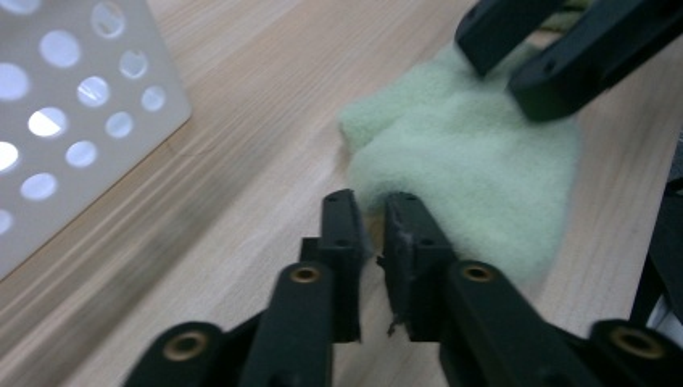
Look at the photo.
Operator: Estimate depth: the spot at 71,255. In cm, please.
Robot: 11.8 cm
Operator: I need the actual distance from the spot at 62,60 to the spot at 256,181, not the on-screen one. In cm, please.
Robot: 6.7 cm
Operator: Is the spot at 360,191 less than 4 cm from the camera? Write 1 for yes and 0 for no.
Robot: 0
